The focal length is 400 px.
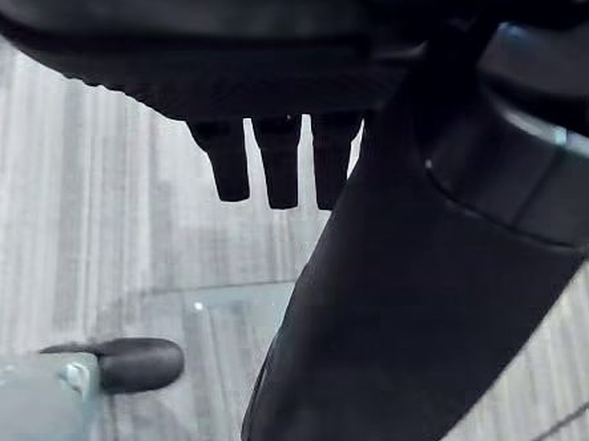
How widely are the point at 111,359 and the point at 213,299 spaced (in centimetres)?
16.0

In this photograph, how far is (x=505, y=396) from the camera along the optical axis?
69.5 centimetres

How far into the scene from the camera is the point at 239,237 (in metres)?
0.661

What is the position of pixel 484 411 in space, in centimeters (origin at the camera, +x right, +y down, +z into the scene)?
(32.9, 33.0, 68.5)

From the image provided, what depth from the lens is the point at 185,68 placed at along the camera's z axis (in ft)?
0.204

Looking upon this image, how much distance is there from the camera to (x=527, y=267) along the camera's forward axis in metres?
0.068

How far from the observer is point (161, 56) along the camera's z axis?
59 millimetres

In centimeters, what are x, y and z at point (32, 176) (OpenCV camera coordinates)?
(-39.8, -6.8, 63.4)

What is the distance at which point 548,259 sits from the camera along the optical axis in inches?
2.58

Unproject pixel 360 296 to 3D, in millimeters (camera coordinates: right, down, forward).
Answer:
(19, 21, 111)

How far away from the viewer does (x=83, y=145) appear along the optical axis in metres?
0.651

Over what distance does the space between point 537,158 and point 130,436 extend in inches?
26.77

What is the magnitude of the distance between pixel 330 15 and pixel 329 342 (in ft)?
0.315

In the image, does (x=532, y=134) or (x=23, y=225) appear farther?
(x=23, y=225)

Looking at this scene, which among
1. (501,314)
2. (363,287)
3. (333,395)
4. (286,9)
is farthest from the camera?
(333,395)

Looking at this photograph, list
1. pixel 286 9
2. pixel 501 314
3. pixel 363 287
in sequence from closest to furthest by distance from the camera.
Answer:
pixel 286 9, pixel 501 314, pixel 363 287

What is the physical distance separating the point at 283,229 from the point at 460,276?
60.1 centimetres

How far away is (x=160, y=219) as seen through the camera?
25.53 inches

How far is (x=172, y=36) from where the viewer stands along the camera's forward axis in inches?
2.19

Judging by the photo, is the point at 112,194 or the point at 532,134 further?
the point at 112,194

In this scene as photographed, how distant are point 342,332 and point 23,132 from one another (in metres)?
0.701

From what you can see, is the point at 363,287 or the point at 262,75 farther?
the point at 363,287

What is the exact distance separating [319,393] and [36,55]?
0.389ft
